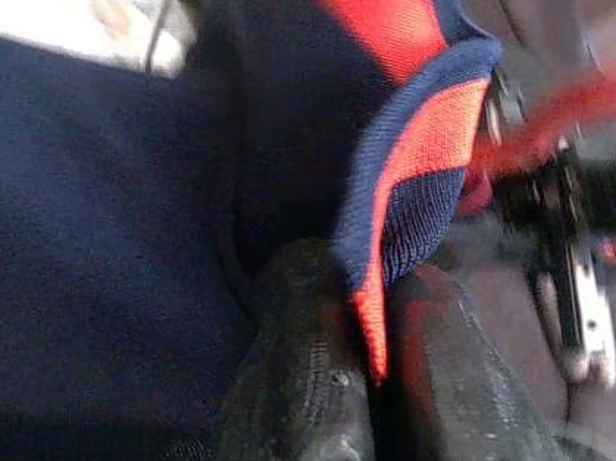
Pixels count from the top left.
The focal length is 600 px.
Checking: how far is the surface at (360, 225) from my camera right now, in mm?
73mm
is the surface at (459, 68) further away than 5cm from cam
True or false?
true
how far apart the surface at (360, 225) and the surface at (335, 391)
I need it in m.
0.022m
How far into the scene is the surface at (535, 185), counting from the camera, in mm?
257mm
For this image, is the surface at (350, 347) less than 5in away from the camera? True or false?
true
